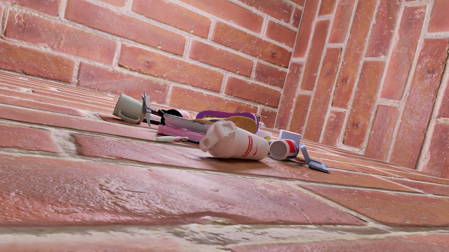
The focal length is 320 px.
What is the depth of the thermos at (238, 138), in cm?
85.4
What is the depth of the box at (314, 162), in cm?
112.6
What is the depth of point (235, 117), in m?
1.17
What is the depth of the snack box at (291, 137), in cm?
129.3
